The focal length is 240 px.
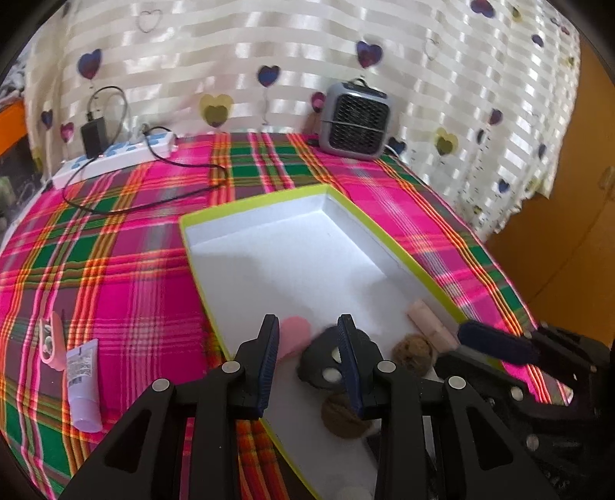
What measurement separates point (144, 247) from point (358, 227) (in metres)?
0.203

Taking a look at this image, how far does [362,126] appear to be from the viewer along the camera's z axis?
0.338 metres

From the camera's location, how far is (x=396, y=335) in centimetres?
16.7

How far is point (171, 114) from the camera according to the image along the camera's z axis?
0.324 meters

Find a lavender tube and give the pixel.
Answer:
(83,385)

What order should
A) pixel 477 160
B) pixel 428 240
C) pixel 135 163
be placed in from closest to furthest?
1. pixel 428 240
2. pixel 135 163
3. pixel 477 160

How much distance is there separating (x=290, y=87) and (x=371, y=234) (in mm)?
344

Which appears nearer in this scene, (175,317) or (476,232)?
(175,317)

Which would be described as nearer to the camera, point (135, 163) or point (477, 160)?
point (135, 163)

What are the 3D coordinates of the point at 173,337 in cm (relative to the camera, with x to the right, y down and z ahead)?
(-9.1, 5.2, 13.8)

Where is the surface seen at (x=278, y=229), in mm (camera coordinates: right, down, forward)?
(-27, -32, 223)

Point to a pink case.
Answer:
(52, 340)

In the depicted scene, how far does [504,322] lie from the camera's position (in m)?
0.190

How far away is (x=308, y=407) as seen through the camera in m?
0.124

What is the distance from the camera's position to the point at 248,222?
0.209 metres

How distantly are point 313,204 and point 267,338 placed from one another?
0.564 feet

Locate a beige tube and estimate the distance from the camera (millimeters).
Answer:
[427,322], 162 millimeters

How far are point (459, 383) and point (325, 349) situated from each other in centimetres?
8.4

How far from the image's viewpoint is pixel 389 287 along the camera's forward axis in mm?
198

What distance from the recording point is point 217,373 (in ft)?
0.240
